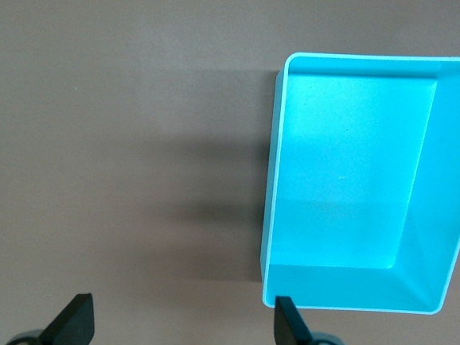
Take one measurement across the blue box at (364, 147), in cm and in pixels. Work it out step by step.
Physical span ≈ 32.2 cm
Edges: (357, 310), (369, 56)
Span in the image = sqrt((369 - 357)^2 + (310 - 56)^2) = 254 px
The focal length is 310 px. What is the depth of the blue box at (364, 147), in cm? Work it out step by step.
Depth = focal length * physical span / span in the image = 310 * 32.2 / 254 = 39.3 cm
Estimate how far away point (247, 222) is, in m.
0.492
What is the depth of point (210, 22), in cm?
41.2
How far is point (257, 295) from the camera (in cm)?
53.1
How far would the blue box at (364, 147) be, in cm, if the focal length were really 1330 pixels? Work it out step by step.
Depth = focal length * physical span / span in the image = 1330 * 32.2 / 254 = 168.6 cm
